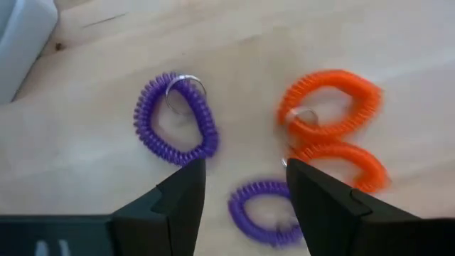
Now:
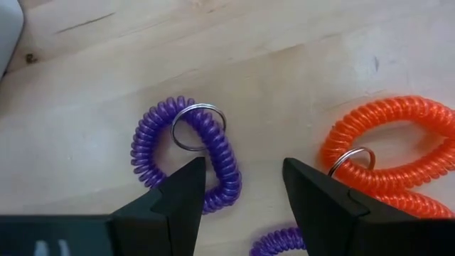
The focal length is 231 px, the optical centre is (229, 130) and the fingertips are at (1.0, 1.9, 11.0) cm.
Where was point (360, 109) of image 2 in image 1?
[303, 79]
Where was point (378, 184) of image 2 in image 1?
[321, 136]
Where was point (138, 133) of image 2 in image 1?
[139, 101]
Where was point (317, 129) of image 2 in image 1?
[273, 95]
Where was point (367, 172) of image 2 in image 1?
[312, 127]
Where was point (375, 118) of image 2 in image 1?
[313, 85]
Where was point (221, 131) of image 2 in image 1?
[203, 97]
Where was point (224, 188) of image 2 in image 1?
[206, 142]
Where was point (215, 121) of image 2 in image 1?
[198, 89]
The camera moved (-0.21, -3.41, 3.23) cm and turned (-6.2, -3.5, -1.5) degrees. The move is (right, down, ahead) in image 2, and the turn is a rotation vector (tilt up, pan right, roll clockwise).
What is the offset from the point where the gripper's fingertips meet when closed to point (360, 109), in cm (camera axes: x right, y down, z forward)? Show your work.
In image 1: (303, 79)
Lens distortion: small
With the camera's turn undone = (303, 79) rotated by (6.2, 3.5, 1.5) degrees = (323, 53)
Shift in y = 53 - 109 = -56 px
Pixels from centre = 53 - 130 = -77 px
Depth = (focal length * move down - pixels from centre * move ahead) / shift = (231 * (-3.41) - (-77) * 3.23) / (-56) = (-787.71 - (-248.71)) / (-56) = -539 / (-56) = 9.6 cm
Right of the camera = (x - centre x) * depth / focal length = (360 - 229) * 9.6 / 231 = 5.4 cm
Down from the camera = (y - centre y) * depth / focal length = (109 - 130) * 9.6 / 231 = -0.9 cm
Offset = (right, down, depth) - fingertips = (5.4, -0.9, 9.6) - (1.0, 1.9, 11.0) = (4.4, -2.8, -1.4) cm
Would closing now pinch that exact spot? no
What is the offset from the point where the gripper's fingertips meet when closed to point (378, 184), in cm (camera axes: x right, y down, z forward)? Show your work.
In image 1: (321, 136)
Lens distortion: small
With the camera's turn undone = (321, 136) rotated by (6.2, 3.5, 1.5) degrees = (338, 113)
Shift in y = 113 - 184 = -71 px
Pixels from centre = 113 - 130 = -17 px
Depth = (focal length * move down - pixels from centre * move ahead) / shift = (231 * (-3.41) - (-17) * 3.23) / (-71) = (-787.71 - (-54.91)) / (-71) = -732.8 / (-71) = 10.3 cm
Right of the camera = (x - centre x) * depth / focal length = (378 - 229) * 10.3 / 231 = 6.6 cm
Down from the camera = (y - centre y) * depth / focal length = (184 - 130) * 10.3 / 231 = 2.4 cm
Offset = (right, down, depth) - fingertips = (6.6, 2.4, 10.3) - (1.0, 1.9, 11.0) = (5.6, 0.5, -0.7) cm
Would closing now pinch that exact spot? no
